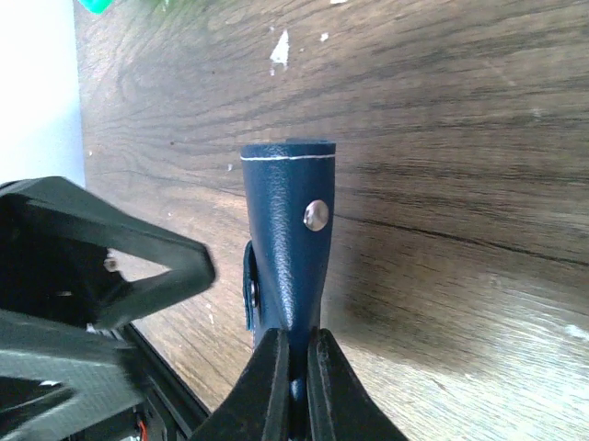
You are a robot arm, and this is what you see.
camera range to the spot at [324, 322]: 7 inches
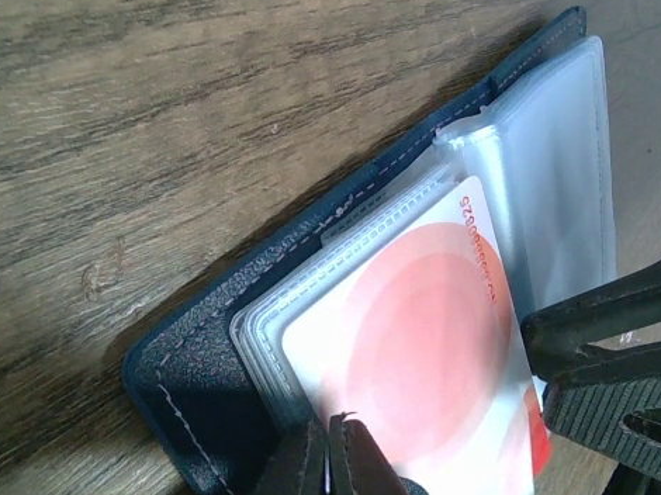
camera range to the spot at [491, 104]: 5 inches
